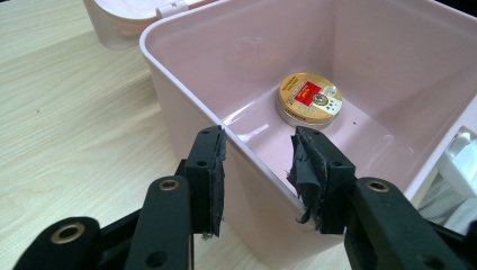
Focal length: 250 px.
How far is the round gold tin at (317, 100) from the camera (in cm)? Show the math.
Real size ~ 6.9 cm
Opposite edges: (278, 98), (341, 102)
Size in the image = sqrt((341 - 278)**2 + (102 - 98)**2) = 63 px
Depth = focal length * real size / size in the image = 250 * 6.9 / 63 = 27.4 cm
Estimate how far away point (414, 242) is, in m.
0.05
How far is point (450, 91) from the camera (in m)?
0.21
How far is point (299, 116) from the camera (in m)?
0.25
